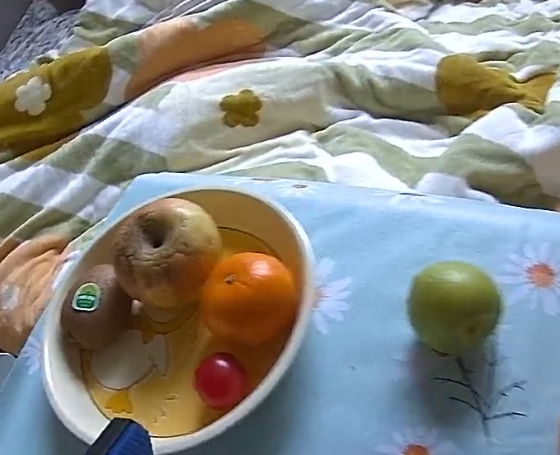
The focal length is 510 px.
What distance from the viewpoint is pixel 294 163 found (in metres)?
0.642

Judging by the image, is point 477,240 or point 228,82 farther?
point 228,82

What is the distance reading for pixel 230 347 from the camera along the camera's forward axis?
12.15 inches

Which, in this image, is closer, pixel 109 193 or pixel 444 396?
pixel 444 396

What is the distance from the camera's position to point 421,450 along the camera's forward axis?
24.3cm

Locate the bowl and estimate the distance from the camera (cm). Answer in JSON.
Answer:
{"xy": [302, 249], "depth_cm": 30.9}

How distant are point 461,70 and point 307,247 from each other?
1.621 feet

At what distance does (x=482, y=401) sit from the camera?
250 mm

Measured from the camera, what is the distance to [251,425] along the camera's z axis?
0.281 m

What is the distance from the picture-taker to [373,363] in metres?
0.286

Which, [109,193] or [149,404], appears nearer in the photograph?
[149,404]

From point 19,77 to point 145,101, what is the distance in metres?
0.308

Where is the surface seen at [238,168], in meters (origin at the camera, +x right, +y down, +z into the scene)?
(-0.061, -0.087, 0.741)

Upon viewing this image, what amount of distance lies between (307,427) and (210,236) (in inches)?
5.12

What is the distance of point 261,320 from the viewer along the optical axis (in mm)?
279

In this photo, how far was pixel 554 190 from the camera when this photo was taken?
1.710ft

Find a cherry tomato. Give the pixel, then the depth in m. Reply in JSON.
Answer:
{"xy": [220, 377], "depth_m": 0.272}

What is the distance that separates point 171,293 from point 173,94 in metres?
0.581

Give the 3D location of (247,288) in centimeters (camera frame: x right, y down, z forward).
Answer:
(-1.9, 3.3, 28.1)
